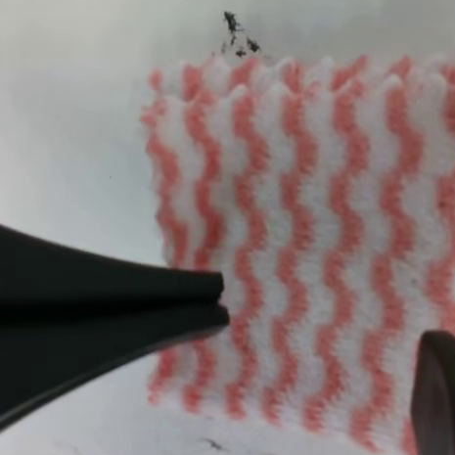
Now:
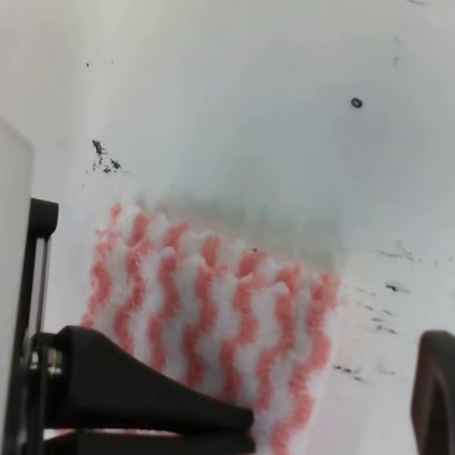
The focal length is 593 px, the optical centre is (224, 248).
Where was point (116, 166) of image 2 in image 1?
[254, 48]
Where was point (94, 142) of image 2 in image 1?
[227, 15]
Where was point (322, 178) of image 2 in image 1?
out of view
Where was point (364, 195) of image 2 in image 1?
out of view
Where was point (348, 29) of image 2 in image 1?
out of view
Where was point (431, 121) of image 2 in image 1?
out of view
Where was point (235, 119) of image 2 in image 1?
out of view
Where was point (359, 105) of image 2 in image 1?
out of view
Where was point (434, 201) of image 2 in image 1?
out of view
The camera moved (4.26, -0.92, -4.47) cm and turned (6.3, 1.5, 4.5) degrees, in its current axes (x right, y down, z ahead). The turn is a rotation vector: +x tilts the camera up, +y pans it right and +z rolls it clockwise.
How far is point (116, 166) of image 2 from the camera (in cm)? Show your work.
In image 1: (254, 48)
Lens distortion: small
Corrected for the turn = (254, 48) rotated by (-6.3, -1.5, -4.5) degrees = (225, 117)
Shift in x = 225 - 116 = 109 px
Pixels from centre = 225 - 224 = 1 px
Depth = (focal length * move right - pixels from centre * move ahead) / shift = (593 * 4.26 - 1 * (-4.47)) / 109 = (2526.18 - (-4.47)) / 109 = 2530.65 / 109 = 23.2 cm
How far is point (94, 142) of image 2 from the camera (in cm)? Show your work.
In image 1: (227, 15)
Lens distortion: small
Corrected for the turn = (227, 15) rotated by (-6.3, -1.5, -4.5) degrees = (196, 88)
Shift in x = 196 - 94 = 102 px
Pixels from centre = 196 - 224 = -28 px
Depth = (focal length * move right - pixels from centre * move ahead) / shift = (593 * 4.26 - (-28) * (-4.47)) / 102 = (2526.18 - 125.16) / 102 = 2401.02 / 102 = 23.5 cm
